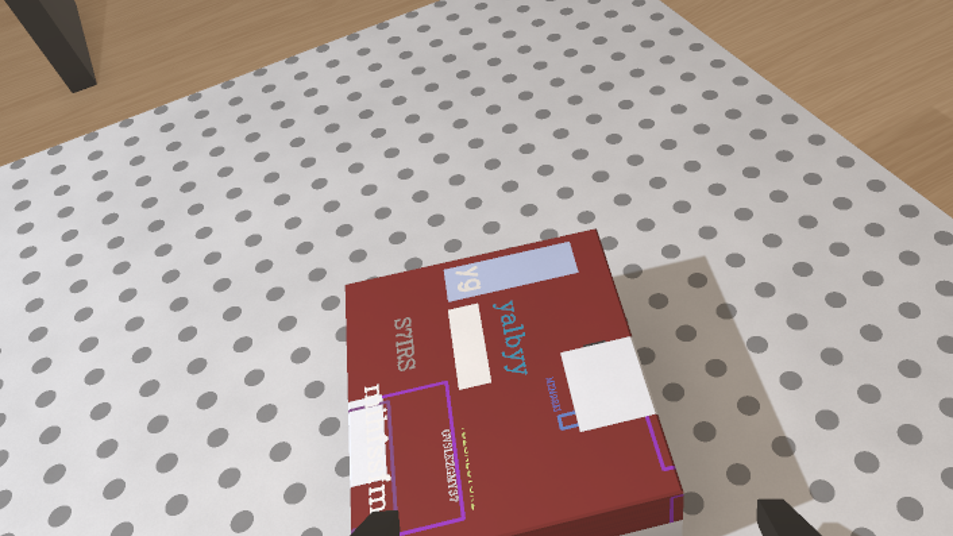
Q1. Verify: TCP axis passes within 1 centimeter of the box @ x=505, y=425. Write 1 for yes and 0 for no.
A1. 0

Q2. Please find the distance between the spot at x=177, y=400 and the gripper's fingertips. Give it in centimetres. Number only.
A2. 23.6

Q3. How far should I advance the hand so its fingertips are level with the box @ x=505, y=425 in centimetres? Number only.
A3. 8.4

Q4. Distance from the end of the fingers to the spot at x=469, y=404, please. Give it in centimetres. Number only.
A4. 9.8

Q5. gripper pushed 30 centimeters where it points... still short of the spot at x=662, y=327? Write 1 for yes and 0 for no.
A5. 0

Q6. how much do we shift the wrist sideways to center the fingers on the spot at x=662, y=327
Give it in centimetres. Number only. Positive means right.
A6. 3.8

